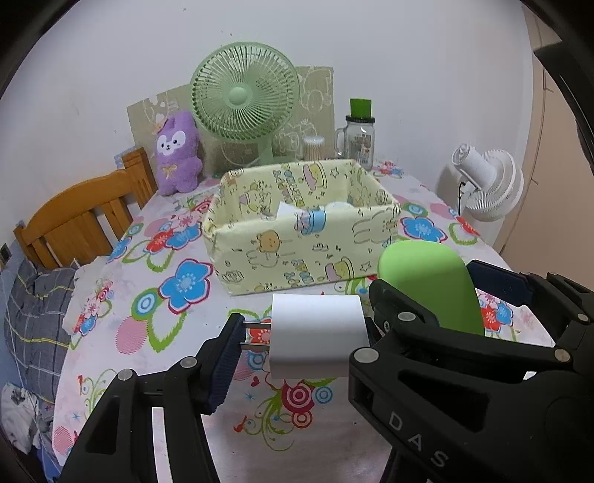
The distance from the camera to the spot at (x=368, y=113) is 44 centimeters.
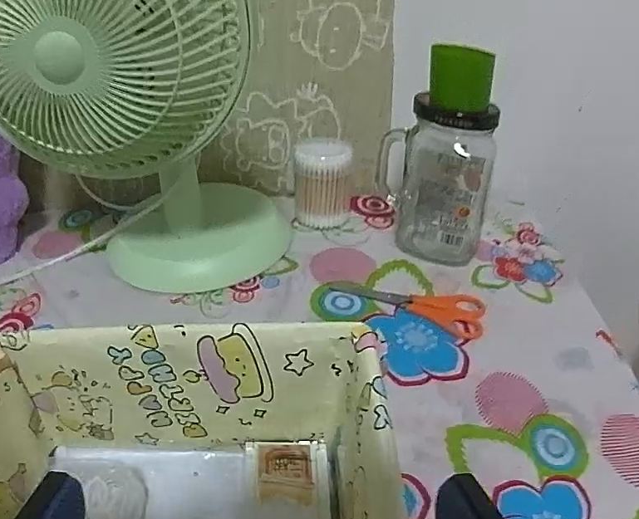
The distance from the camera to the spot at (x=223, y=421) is 25 centimeters.
